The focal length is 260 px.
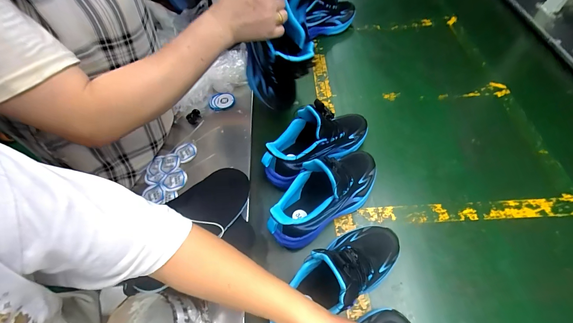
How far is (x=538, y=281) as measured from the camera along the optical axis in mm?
426

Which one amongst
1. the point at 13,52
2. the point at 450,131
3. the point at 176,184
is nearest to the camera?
the point at 13,52

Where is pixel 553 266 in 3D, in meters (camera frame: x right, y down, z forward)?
(0.443, 0.175, 0.435)

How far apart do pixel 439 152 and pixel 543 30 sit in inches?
24.11

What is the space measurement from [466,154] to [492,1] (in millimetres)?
749

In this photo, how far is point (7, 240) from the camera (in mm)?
173

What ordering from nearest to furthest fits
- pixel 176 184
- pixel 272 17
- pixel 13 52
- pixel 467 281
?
pixel 13 52 → pixel 272 17 → pixel 467 281 → pixel 176 184

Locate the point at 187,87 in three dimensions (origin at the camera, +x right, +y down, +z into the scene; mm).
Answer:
(-138, -103, 367)

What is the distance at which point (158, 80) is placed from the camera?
0.34m

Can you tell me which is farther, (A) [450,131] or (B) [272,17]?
(A) [450,131]

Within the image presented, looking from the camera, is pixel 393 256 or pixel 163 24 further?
pixel 163 24

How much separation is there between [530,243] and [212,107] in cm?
68.4

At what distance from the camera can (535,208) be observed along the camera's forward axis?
484 mm

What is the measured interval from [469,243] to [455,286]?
82 mm

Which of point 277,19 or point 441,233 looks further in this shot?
point 441,233

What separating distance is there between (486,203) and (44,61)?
684 millimetres

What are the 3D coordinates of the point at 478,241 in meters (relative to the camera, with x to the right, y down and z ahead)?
(0.335, 0.139, 0.456)

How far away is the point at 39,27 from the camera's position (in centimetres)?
28.5

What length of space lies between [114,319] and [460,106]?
0.76m

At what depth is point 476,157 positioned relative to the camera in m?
0.55

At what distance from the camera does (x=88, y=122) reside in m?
0.30

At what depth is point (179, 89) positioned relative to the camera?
0.36 meters

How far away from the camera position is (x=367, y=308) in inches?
16.18
